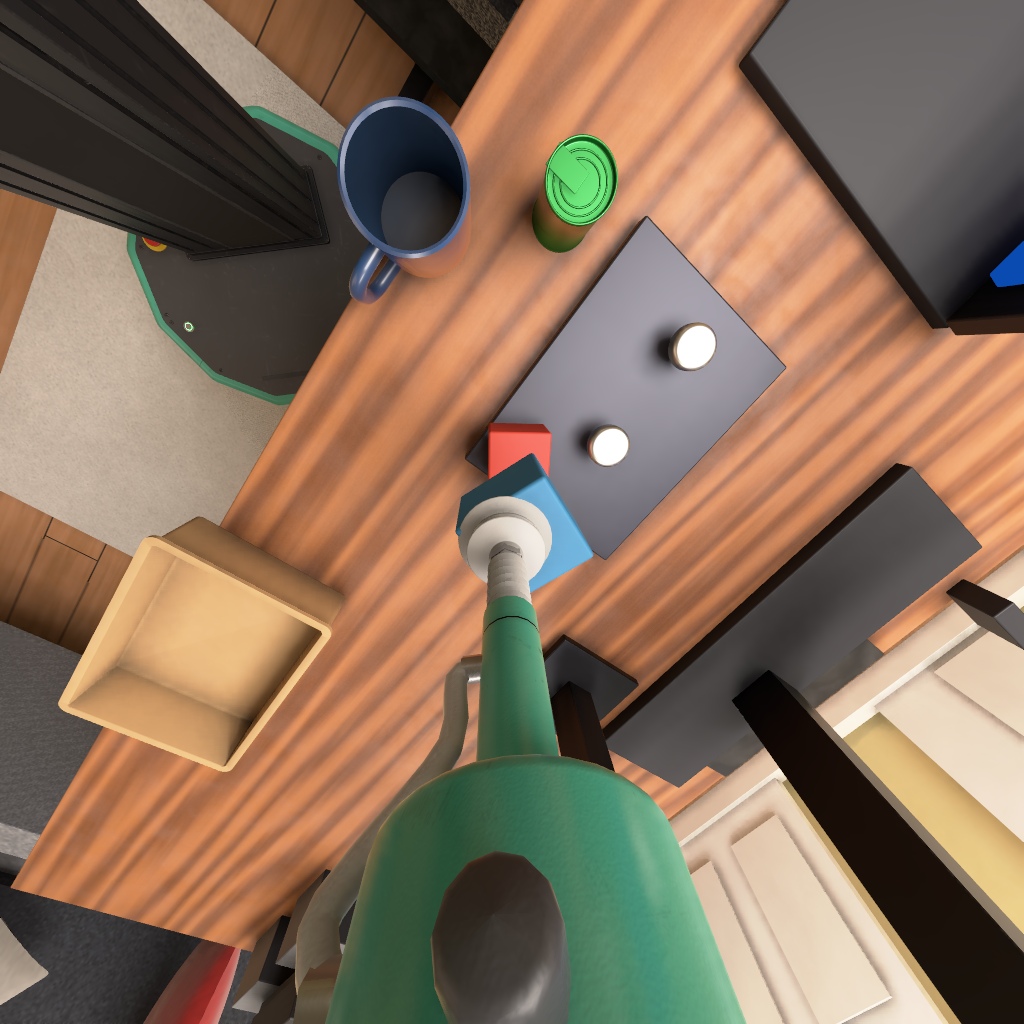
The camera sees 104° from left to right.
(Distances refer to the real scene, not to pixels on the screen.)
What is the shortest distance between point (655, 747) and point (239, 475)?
51.79 inches

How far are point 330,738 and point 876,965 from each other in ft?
6.517

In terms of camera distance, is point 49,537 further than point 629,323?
Yes

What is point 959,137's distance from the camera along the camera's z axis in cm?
29.9

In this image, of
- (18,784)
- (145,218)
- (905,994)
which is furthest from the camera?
(905,994)

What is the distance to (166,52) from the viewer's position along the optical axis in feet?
1.430

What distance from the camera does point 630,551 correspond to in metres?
0.429

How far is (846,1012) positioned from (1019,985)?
1.803 meters

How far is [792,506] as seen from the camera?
421 millimetres

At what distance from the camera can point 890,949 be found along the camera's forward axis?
1.278 meters

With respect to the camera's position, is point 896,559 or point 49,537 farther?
point 49,537

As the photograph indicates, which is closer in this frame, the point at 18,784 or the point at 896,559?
the point at 896,559

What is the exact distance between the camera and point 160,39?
435 millimetres

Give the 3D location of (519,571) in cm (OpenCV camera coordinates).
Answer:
(0.3, 2.3, 15.1)

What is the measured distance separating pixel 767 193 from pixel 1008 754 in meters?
2.039

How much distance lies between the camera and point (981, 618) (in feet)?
1.515

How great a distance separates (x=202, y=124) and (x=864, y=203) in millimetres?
707

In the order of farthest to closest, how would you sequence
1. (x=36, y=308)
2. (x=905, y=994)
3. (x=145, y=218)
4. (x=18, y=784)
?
(x=905, y=994) > (x=36, y=308) > (x=18, y=784) > (x=145, y=218)

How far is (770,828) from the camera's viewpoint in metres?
1.682

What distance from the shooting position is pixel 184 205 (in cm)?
60.6

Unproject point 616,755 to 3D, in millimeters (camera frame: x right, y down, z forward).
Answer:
(143, 332, 544)

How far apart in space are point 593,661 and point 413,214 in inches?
18.18

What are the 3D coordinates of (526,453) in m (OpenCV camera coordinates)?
(0.012, -0.047, 0.321)
